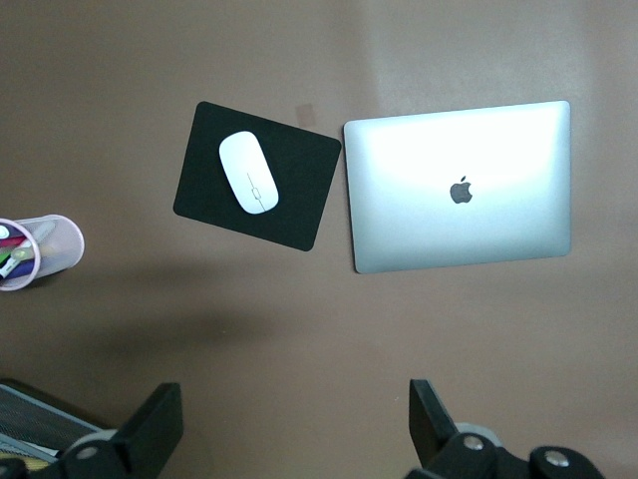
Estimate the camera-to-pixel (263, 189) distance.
521 mm
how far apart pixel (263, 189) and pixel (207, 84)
162 mm
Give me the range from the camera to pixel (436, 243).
540 mm
